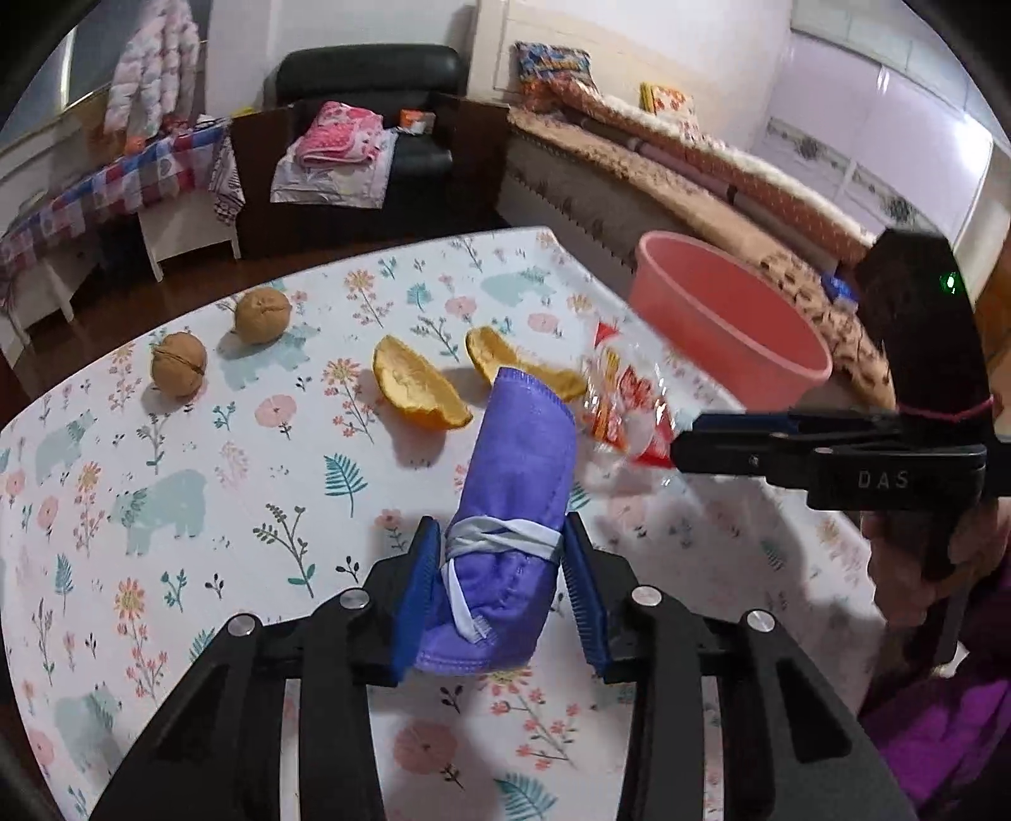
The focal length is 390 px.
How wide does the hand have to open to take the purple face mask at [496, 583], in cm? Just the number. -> 3.2
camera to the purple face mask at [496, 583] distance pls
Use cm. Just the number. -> 10.0
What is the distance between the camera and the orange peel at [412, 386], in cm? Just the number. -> 19.2
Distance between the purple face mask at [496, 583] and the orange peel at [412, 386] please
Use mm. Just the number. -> 120
